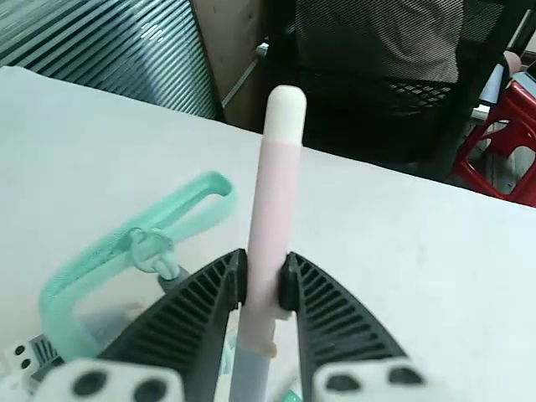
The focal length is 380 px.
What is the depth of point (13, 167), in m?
0.51
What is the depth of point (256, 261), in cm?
13.7
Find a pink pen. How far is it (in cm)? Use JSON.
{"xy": [279, 167], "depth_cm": 13.3}
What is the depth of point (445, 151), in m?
0.75
